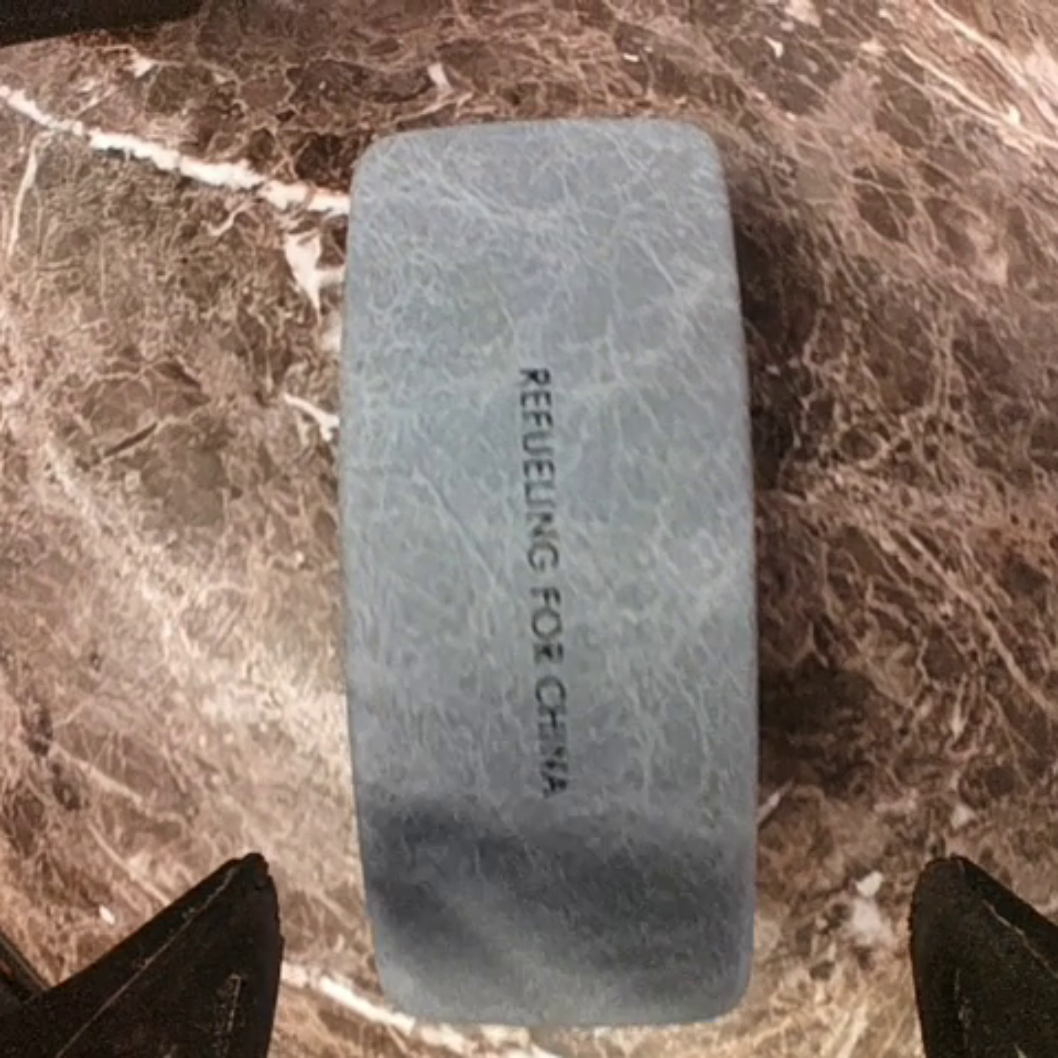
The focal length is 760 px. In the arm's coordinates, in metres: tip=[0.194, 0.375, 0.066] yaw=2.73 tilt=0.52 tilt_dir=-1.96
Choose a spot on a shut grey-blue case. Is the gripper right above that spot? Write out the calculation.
Shut grey-blue case: at (549, 554)
Going straight down, the gripper lands at: (597, 868)
Gap right in the picture ≈ -0.006 m
Gap up in the picture ≈ 0.050 m
Picture right, in the arm's axes = (cos(yaw), sin(yaw)) = (cos(2.73), sin(2.73)) = (-0.916, 0.400)
Picture up, in the arm's axes = (-sin(yaw), cos(yaw)) = (-0.400, -0.916)
Move = gap right * picture right + gap up * picture up = -0.006 * (-0.916, 0.400) + 0.050 * (-0.400, -0.916) = (-0.015, -0.048) m
Goal = tip + move = (0.194, 0.375) + (-0.015, -0.048) = (0.179, 0.327) m
Length of the move = sqrt((-0.015)^2 + (-0.048)^2) = 0.050 m
Lined up (within 0.02 m)? 0.050 >= 0.02, so no
